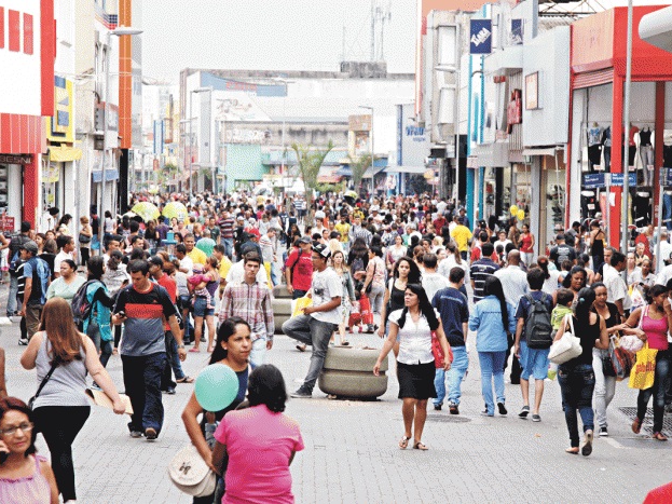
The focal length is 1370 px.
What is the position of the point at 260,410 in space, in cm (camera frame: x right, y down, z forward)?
(-37, 77, 668)

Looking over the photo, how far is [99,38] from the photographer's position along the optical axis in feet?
173

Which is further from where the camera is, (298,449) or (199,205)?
(199,205)

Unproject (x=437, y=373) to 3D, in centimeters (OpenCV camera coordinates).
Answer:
(112, 135, 1518)

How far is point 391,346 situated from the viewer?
12585mm

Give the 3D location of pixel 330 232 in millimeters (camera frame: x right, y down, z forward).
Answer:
(-120, -432, 30610)

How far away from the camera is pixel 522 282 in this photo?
1645 centimetres

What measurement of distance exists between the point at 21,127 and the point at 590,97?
15.4 meters

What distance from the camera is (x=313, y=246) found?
74.0ft

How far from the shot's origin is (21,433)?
6.06 meters

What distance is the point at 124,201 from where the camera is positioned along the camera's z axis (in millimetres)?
66020

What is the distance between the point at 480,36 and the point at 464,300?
45.2 metres

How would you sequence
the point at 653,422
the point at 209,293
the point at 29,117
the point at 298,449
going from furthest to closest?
the point at 29,117
the point at 209,293
the point at 653,422
the point at 298,449

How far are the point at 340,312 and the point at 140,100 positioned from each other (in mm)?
58670

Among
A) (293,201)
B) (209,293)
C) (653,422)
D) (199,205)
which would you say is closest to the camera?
(653,422)

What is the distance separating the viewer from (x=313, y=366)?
15.4 meters

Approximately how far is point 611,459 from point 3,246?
65.9 feet

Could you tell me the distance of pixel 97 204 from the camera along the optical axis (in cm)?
5299

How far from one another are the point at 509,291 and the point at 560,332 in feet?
12.8

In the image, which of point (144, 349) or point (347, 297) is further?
point (347, 297)

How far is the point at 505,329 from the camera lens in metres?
14.5

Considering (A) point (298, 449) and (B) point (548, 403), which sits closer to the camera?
(A) point (298, 449)

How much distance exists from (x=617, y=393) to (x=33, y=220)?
2546 cm
